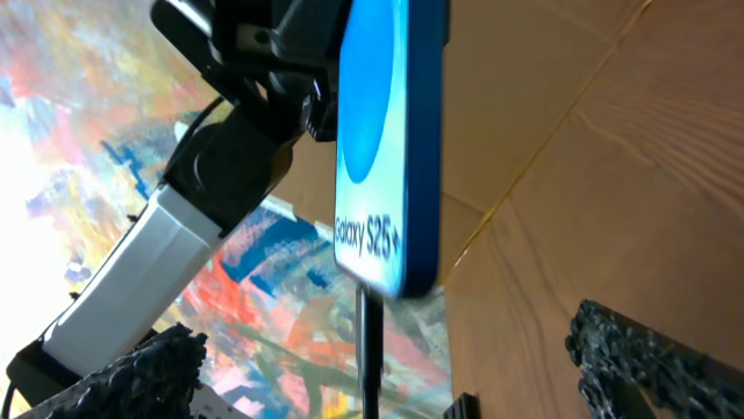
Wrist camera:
Prompt: Depth of the phone from the viewer? (Unit: millimeters)
Response: 77 mm

Prompt: To get the phone straight ahead of the gripper, up or down in its camera view?
Response: up

Prompt: what's the side-to-side gap from the fingers to the phone
(Unit: millimeters)
Response: right 4 mm

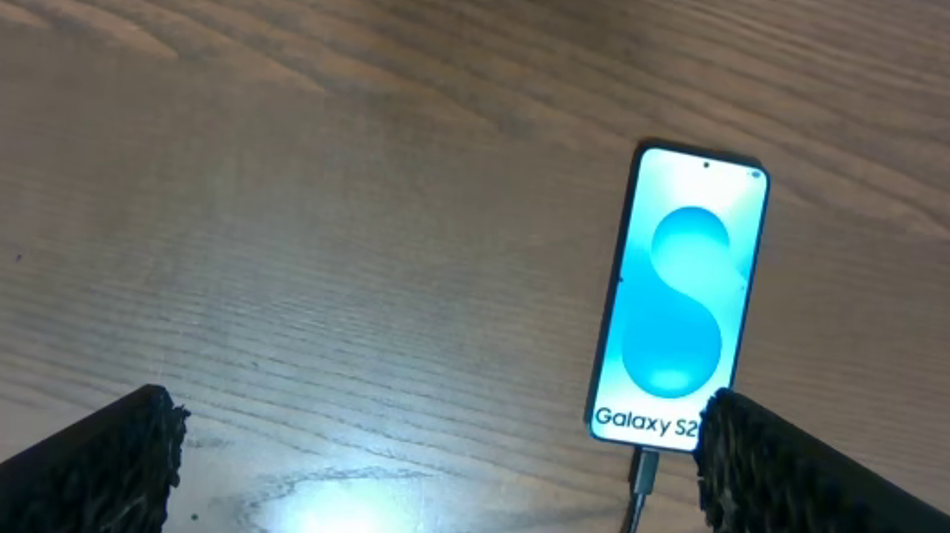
Prompt: Depth of the phone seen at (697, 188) from the viewer? (Unit: millimeters)
Response: 308 mm

Prompt: what's the side-to-side gap from the fingers to the phone
(Unit: millimeters)
Response: right 133 mm

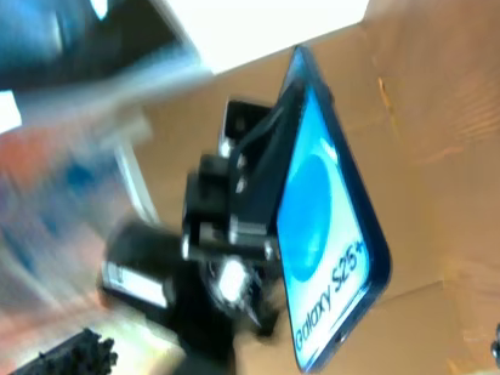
Prompt: Depth of the phone from the viewer? (Unit: millimeters)
Response: 145 mm

Prompt: what's the side-to-side gap from the fingers to the phone
(Unit: millimeters)
Response: right 18 mm

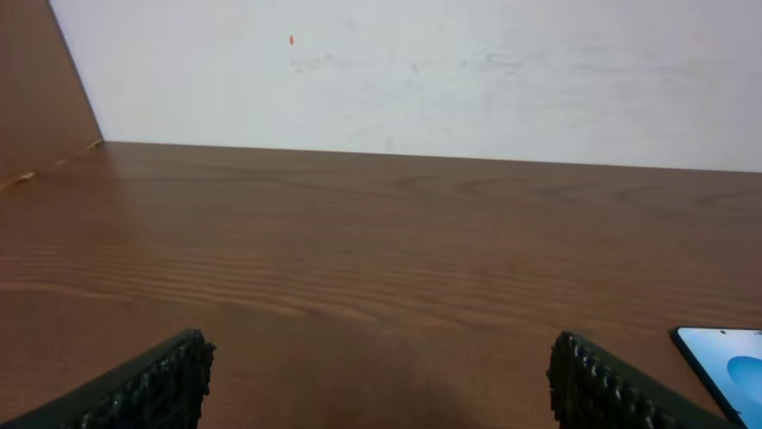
Prompt: Depth of the phone from the viewer? (Unit: millimeters)
Response: 286 mm

Prompt: what's the side-to-side gap from the fingers to the phone
(Unit: millimeters)
Response: right 252 mm

